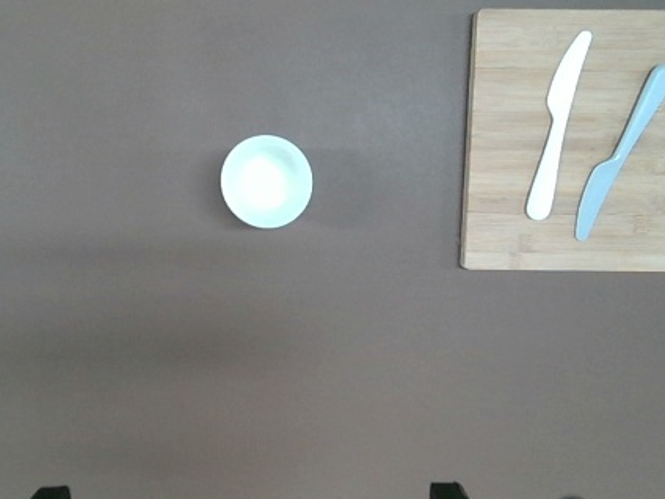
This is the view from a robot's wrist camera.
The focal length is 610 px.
1. From this vantage point, how far off is the point at (149,399)?
A. 90.3 cm
B. 60.4 cm
B
2. Depth check: which is nearer the camera, the point at (353,283) or the point at (306,181)?
A. the point at (353,283)
B. the point at (306,181)
B
3. At what distance from the camera does the point at (534,18) appear?
A. 56.7 cm
B. 28.6 cm
C. 14.4 cm
D. 112.7 cm
A
4. Taking depth into account, what's the distance between the point at (502,44) and the point at (443,189)?
A. 13.9 cm
B. 8.6 cm
A
5. Would you say the point at (593,105) sits under 29 cm away from the camera?
A. Yes
B. No
B
6. Depth of the point at (502,44) from the viewer?
A. 56.8 cm
B. 153.1 cm
C. 93.3 cm
A
7. distance the point at (534,18) and the point at (593,105)
A. 4.8 cm
B. 2.4 cm
C. 9.7 cm
C
8. Distance of the point at (443,189) from the lens?
A. 59.5 cm
B. 29.1 cm
A
